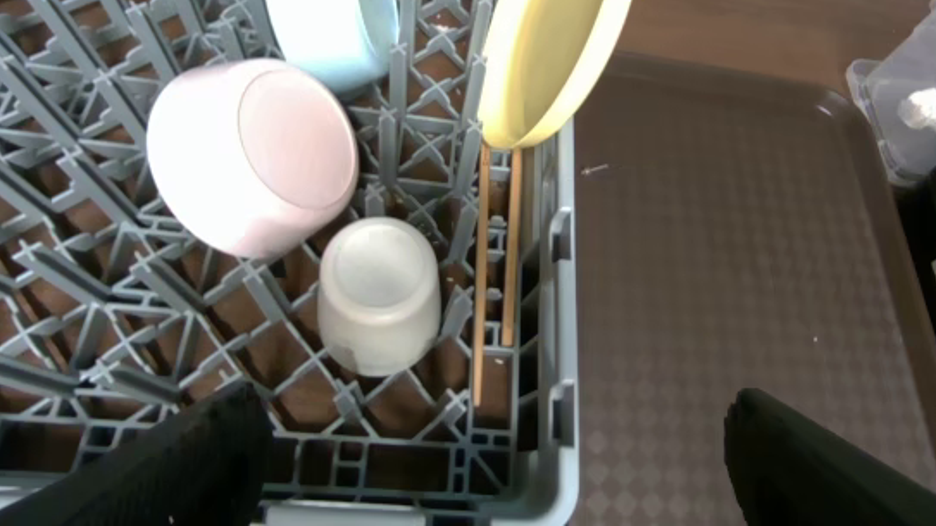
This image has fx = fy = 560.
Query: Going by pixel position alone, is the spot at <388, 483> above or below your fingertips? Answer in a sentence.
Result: The spot at <388, 483> appears below the fingertips in the image.
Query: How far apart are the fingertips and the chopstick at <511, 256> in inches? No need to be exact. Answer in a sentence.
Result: I estimate 11 in.
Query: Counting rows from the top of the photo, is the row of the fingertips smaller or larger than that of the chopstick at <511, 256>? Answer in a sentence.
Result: The row number is larger for the fingertips.
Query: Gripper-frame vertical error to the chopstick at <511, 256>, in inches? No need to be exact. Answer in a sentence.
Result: Shift 5 in down.
